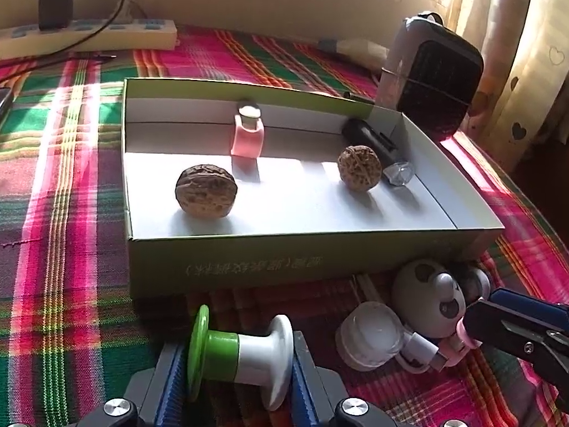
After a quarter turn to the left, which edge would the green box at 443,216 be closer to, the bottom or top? Top
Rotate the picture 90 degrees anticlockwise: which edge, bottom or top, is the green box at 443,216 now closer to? Top
